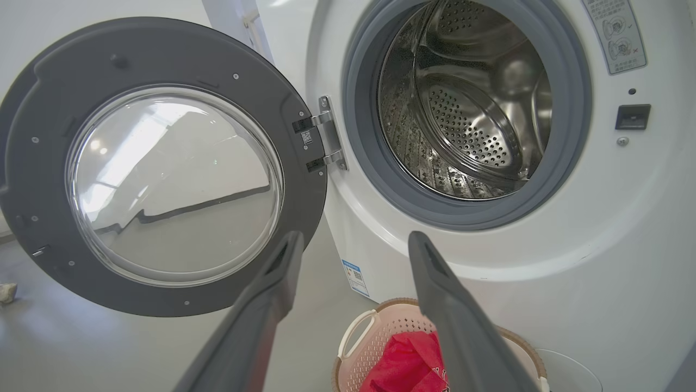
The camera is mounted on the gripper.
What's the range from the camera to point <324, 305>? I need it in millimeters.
Around 730mm
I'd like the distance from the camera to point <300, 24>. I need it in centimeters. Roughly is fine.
Around 42cm
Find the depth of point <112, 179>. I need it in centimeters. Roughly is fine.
Around 35cm
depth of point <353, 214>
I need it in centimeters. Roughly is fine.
Around 56cm
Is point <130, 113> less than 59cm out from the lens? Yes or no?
Yes
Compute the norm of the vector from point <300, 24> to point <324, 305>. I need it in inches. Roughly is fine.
Around 26in
